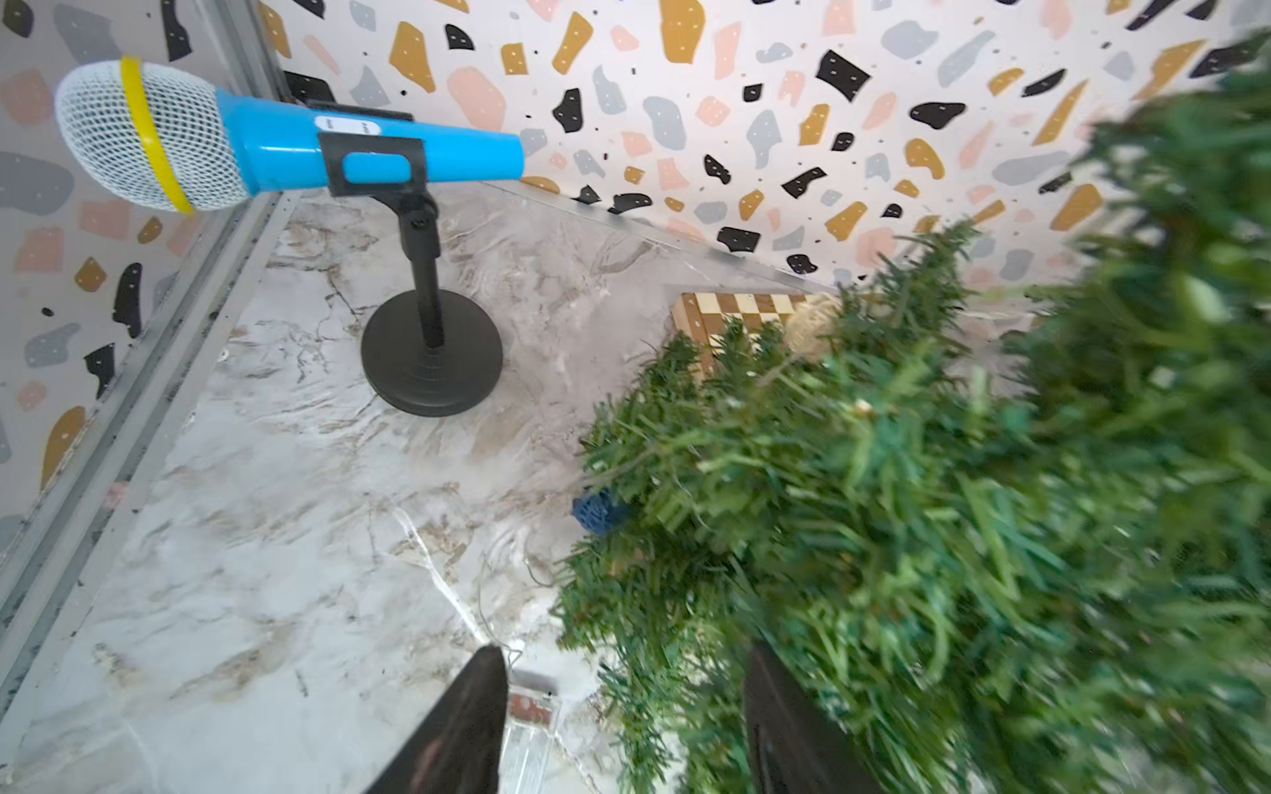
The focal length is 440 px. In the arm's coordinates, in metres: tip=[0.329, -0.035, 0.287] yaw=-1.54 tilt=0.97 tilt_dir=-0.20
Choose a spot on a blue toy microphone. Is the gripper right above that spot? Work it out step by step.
Blue toy microphone: at (183, 147)
Spot straight below the gripper: (506, 654)
Error right in the picture: about -0.167 m
Error up in the picture: about 0.173 m
Picture right, in the arm's axes = (cos(yaw), sin(yaw)) = (cos(-1.54), sin(-1.54)) = (0.031, -1.000)
Picture up, in the arm's axes = (-sin(yaw), cos(yaw)) = (1.000, 0.031)
Move = error right * picture right + error up * picture up = -0.167 * (0.031, -1.000) + 0.173 * (1.000, 0.031) = (0.168, 0.172) m
Goal = tip + move = (0.329, -0.035) + (0.168, 0.172) = (0.497, 0.137) m
Length of the move = sqrt(0.168^2 + 0.172^2) = 0.240 m
Lined up (within 0.02 m)? 0.240 >= 0.02, so no
